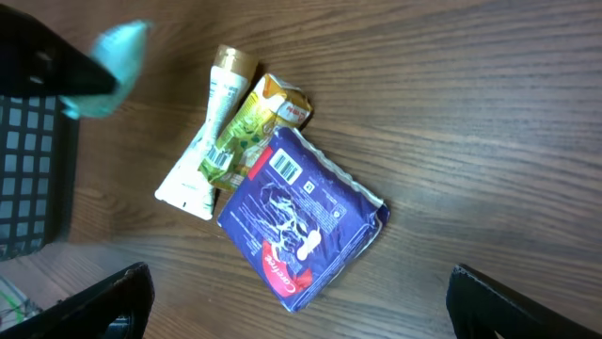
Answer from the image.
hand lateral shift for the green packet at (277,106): left: 22 mm
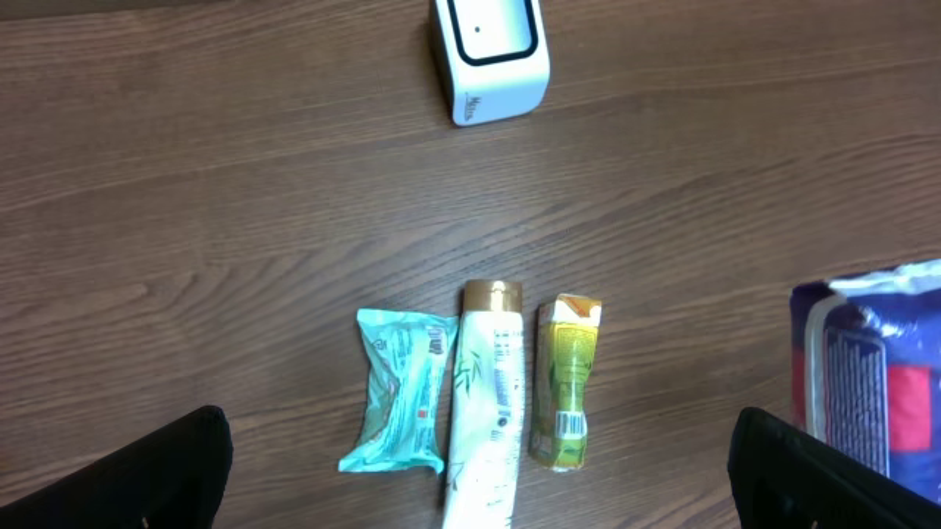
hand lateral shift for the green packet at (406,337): left: 53 mm
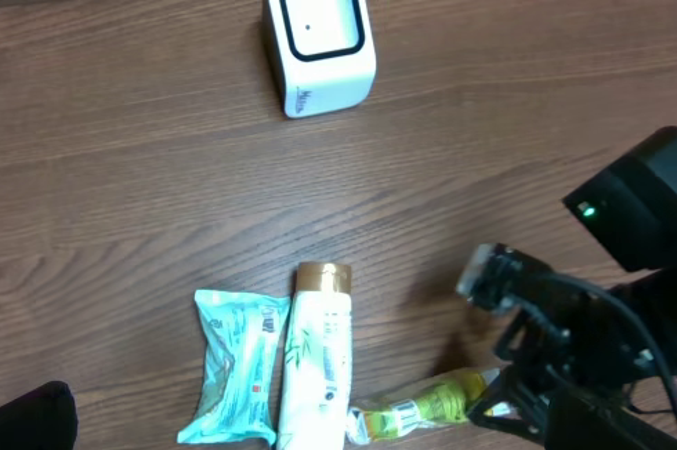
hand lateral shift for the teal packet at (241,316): left: 53 mm
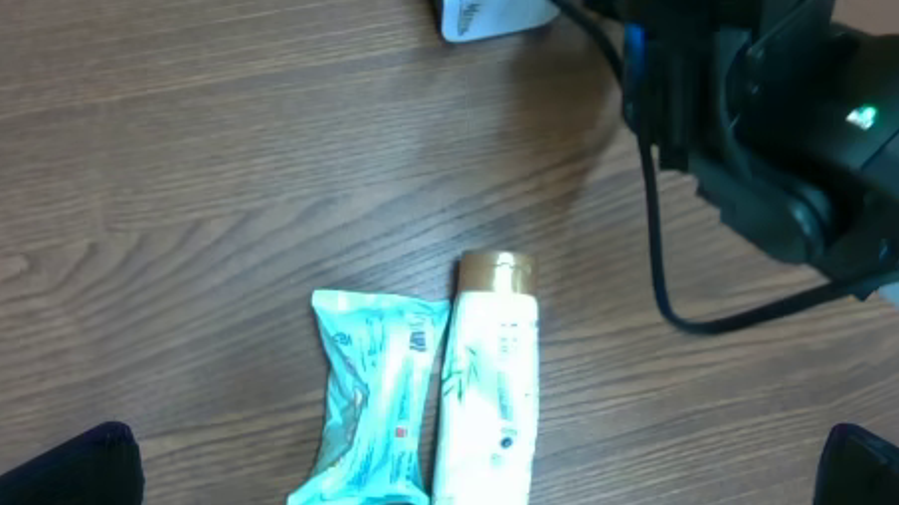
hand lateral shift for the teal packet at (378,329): left: 53 mm
